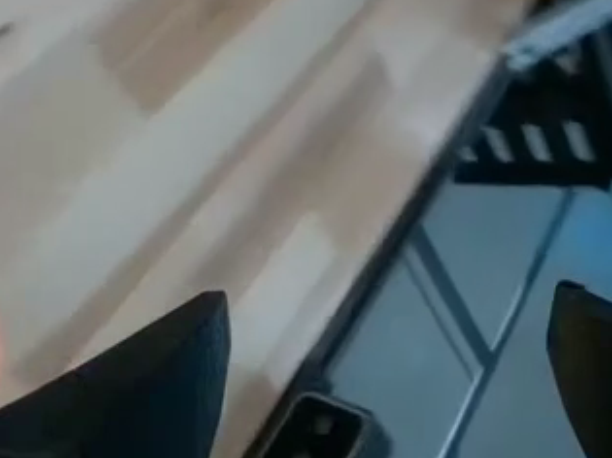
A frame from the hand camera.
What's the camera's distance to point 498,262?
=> 212.3cm
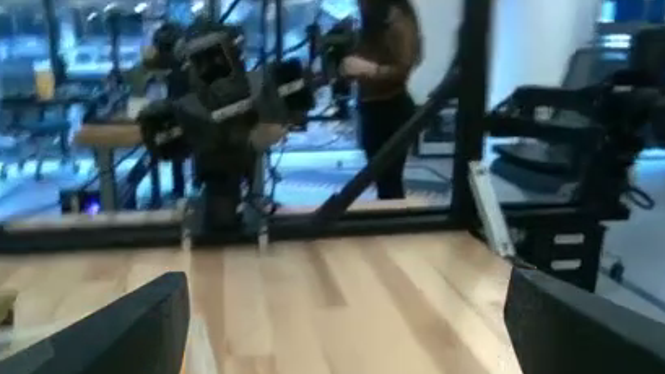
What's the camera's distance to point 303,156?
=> 404.1cm
